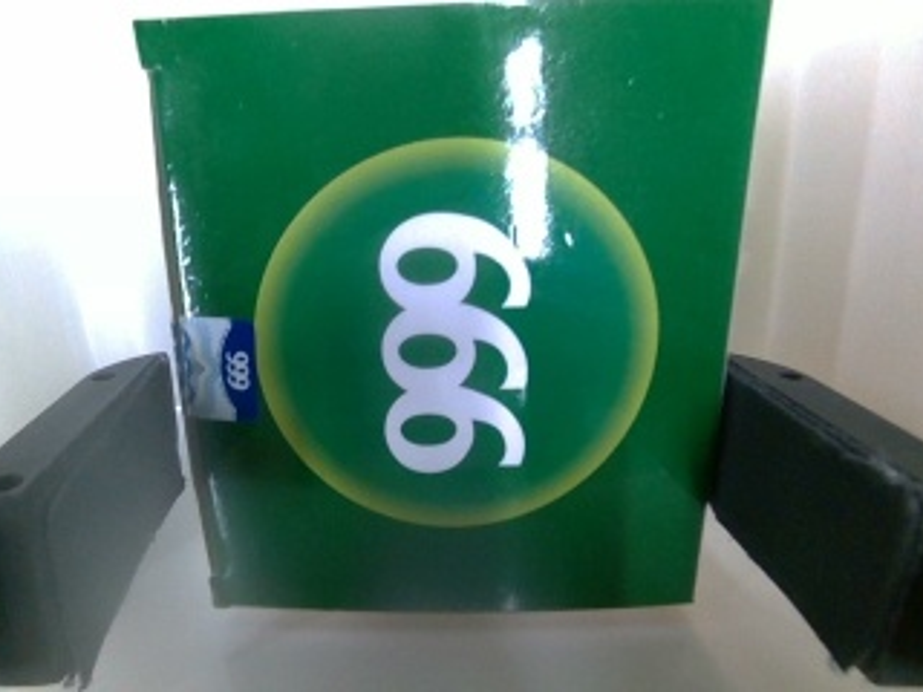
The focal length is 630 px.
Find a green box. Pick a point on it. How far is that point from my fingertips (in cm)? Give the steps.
Where the fingertips would meet: at (429, 382), depth ~ 11.2 cm
Green box: at (454, 168), depth ~ 7.1 cm
Ahead = object depth - fingertip depth = 7.1 - 11.2 = -4.1 cm
Right of the fingertips ~ 0.0 cm
Down from the fingertips ~ -2.7 cm
Distance = sqrt(ahead**2 + right**2 + down**2) = sqrt((-4.1)**2 + 0.0**2 + (-2.7)**2) = 4.9 cm
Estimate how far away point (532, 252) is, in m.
0.073
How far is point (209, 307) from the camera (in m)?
0.077
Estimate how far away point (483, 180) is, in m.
0.071
